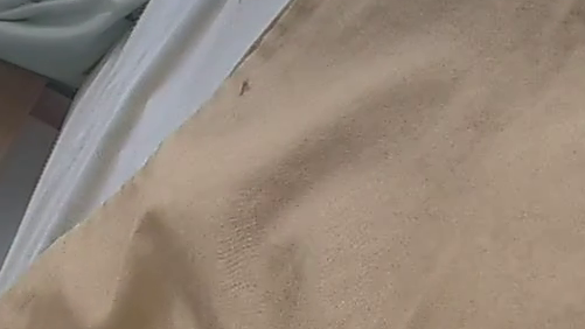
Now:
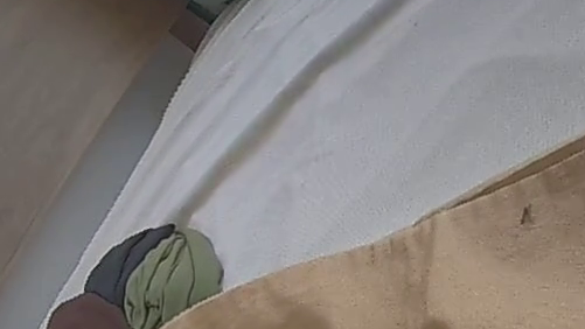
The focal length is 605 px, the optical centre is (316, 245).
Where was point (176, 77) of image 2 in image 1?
[40, 161]
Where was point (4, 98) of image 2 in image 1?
out of view
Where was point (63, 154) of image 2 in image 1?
out of view
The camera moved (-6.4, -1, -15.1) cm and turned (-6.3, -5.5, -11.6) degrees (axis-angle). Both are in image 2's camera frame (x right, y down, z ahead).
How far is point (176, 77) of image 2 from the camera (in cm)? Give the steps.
Match in image 1: (40, 161)
Lens distortion: too large to triangulate
Estimated depth ≈ 135.0 cm
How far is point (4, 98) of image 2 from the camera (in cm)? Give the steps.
Match in image 1: out of view, so can't triangulate
Estimated depth ≈ 106.6 cm
